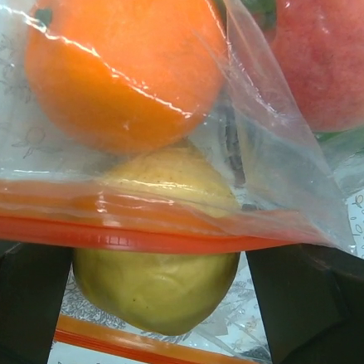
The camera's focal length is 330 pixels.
1. How long is a straight line from the fingertips to the yellow lemon at (156, 290), in millimeters?
48mm
